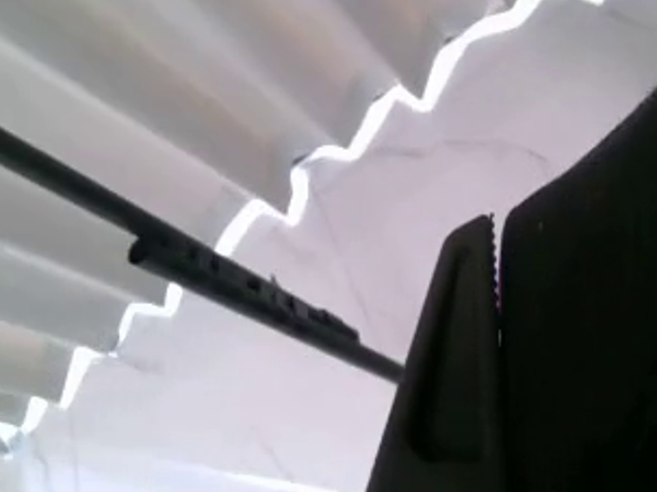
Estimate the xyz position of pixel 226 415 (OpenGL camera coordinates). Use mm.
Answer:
(-191, -331, -1411)

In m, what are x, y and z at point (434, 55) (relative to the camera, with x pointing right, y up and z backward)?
(0.222, 0.393, -1.450)

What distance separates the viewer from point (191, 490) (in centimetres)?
138.3

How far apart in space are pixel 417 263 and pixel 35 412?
100.4cm

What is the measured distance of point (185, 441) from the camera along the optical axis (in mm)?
1446

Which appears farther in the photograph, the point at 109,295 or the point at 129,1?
the point at 109,295

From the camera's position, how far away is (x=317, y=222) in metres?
1.50

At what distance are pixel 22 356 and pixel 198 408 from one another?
438mm

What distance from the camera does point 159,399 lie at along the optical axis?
5.029 ft

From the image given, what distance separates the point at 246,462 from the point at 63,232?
56.4cm

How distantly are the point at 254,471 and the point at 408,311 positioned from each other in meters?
0.41

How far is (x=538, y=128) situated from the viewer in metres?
1.27

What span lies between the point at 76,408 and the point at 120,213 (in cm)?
126.1

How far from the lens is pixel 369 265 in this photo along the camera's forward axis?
138.0 centimetres

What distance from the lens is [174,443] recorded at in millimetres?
1461

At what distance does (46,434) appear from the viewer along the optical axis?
5.569 feet

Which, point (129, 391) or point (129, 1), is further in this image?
point (129, 391)

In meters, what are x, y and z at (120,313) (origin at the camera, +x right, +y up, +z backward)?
(-0.453, -0.152, -1.660)

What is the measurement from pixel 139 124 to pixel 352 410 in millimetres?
628

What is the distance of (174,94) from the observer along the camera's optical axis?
4.410 ft
